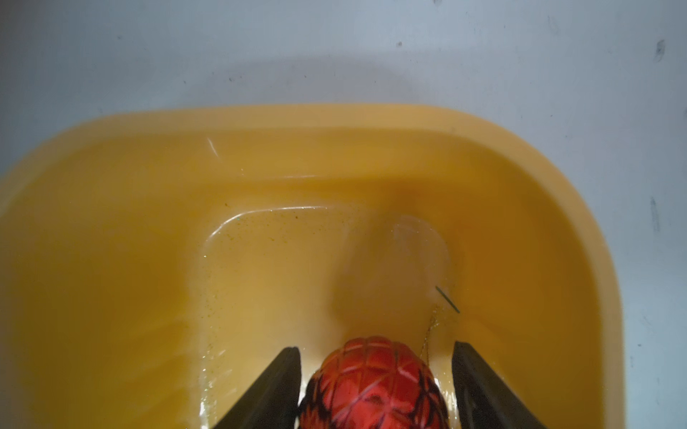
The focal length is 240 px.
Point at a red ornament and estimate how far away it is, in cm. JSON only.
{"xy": [373, 386], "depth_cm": 7.4}
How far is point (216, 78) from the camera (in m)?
0.131
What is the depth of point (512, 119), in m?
0.129
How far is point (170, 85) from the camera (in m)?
0.131
